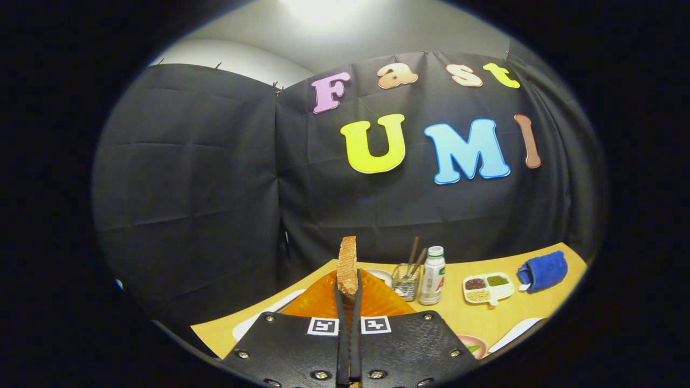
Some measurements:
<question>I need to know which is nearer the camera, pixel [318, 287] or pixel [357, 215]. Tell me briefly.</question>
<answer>Pixel [318, 287] is closer.</answer>
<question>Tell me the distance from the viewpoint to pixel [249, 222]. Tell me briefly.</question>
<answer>Around 31.0 inches.</answer>
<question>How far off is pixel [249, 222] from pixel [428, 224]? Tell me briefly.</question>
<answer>Straight line: 32.8 inches.</answer>
